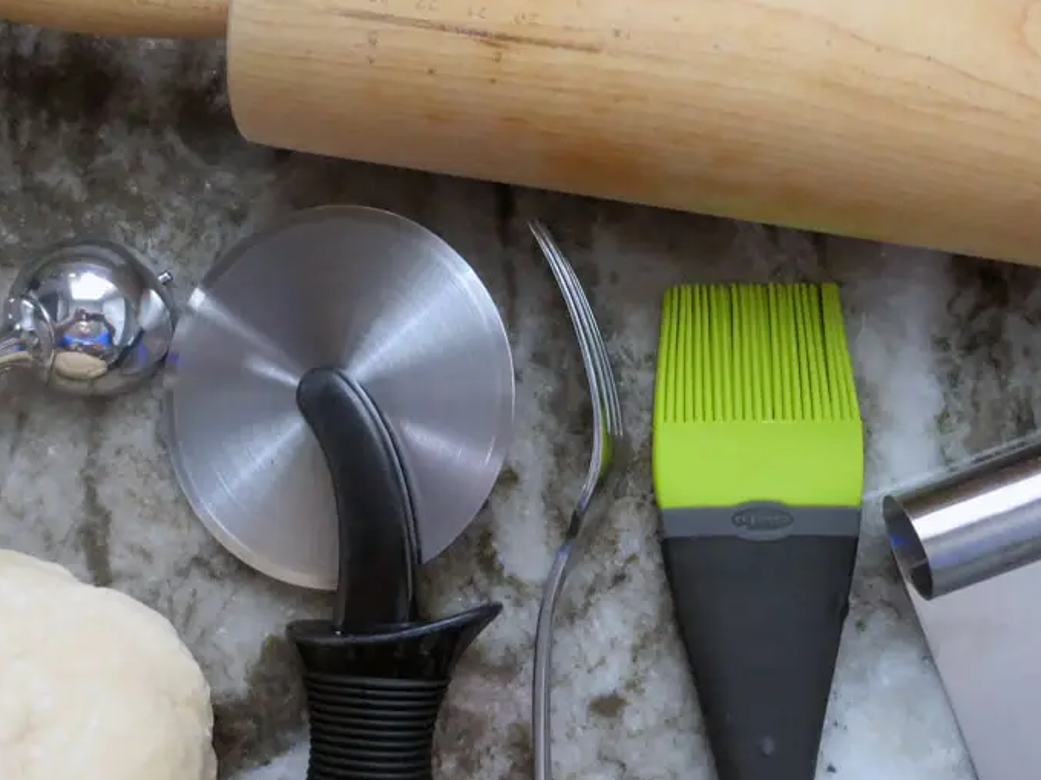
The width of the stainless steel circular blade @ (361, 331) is 3.9 inches.
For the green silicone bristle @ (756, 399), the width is 2.1 inches.
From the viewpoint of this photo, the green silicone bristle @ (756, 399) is 20.4 inches away.
